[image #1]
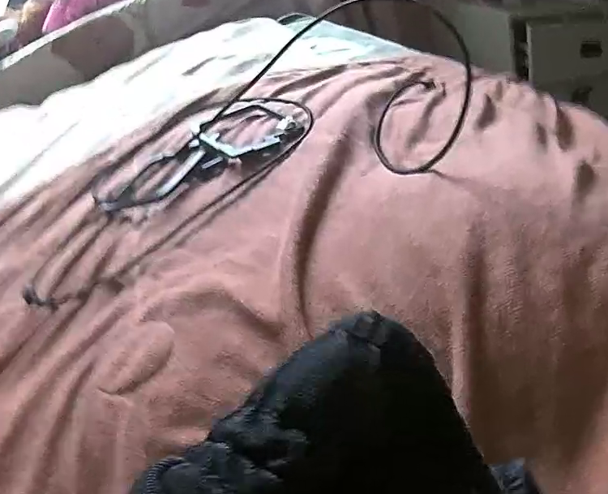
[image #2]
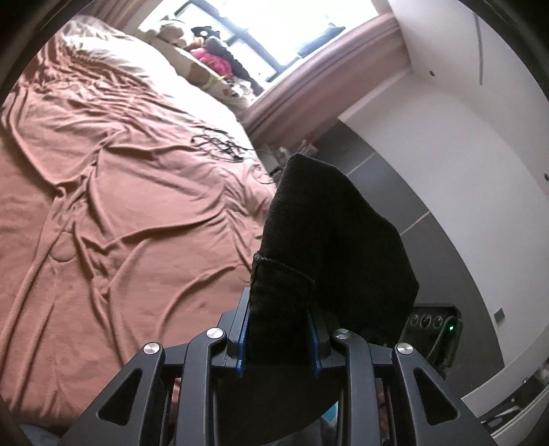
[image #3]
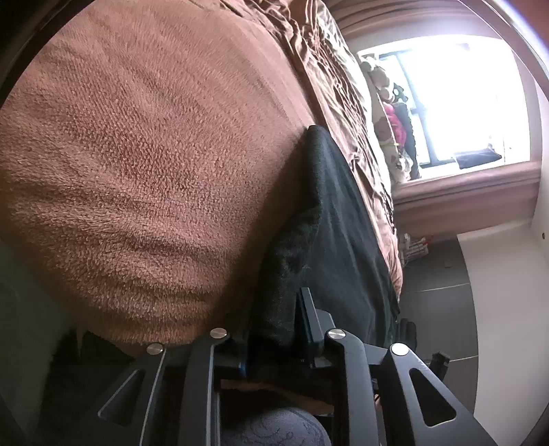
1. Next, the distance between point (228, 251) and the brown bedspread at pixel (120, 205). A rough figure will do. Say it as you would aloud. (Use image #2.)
Twenty-seven centimetres.
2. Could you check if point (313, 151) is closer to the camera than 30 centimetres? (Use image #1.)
No.
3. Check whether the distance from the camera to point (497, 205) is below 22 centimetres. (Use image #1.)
No.
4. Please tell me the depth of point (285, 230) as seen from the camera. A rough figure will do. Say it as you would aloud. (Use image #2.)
Nine centimetres.
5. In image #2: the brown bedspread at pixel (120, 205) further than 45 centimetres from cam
No.
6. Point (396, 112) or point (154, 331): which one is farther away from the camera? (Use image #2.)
Point (396, 112).
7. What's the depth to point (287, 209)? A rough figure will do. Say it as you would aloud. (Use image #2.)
Nine centimetres.
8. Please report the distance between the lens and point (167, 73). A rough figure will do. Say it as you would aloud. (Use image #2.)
Seventy-seven centimetres.
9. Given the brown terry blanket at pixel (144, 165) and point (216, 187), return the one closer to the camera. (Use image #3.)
The brown terry blanket at pixel (144, 165).
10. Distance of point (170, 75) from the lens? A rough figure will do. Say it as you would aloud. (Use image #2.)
Eighty-one centimetres.
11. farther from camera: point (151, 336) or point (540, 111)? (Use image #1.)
Point (540, 111).
